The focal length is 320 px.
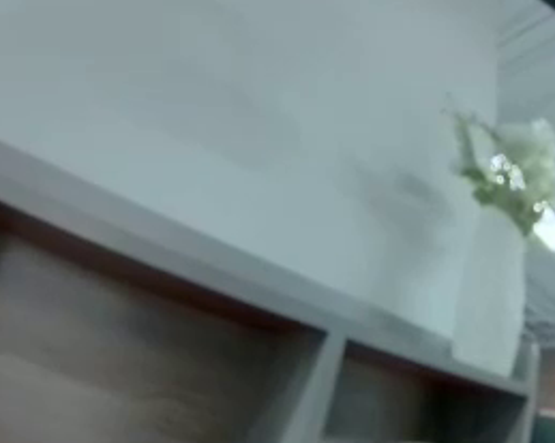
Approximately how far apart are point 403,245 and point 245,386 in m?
0.264

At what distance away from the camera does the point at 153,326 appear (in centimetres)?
26.7

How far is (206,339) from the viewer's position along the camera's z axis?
0.275 m

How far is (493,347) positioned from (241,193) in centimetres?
29.7

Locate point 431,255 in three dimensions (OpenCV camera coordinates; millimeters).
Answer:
(213, 44, 415)

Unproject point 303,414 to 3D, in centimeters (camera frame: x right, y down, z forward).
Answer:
(1.0, 11.0, 16.6)

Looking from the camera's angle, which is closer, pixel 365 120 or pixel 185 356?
pixel 185 356

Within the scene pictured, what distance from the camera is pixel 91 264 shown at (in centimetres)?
23.4

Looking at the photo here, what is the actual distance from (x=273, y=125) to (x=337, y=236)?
0.145 m

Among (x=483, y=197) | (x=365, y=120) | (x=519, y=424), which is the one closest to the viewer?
(x=519, y=424)

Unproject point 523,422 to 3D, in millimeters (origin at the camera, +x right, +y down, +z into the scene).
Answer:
(240, 199, 218)

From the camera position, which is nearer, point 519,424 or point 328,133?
point 519,424

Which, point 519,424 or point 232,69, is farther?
point 232,69

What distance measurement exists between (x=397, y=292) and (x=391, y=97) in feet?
0.988

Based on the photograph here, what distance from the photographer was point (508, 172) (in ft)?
1.070

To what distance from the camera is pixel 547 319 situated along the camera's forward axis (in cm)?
333.0

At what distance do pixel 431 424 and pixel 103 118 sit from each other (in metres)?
0.497

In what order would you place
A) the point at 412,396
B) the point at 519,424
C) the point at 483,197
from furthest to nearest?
the point at 483,197
the point at 412,396
the point at 519,424

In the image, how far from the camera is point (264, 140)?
1.196 feet

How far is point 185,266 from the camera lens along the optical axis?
0.541 ft

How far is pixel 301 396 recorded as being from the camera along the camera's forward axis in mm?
174

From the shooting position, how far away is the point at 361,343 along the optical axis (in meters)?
0.186

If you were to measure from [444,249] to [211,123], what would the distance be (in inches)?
13.81
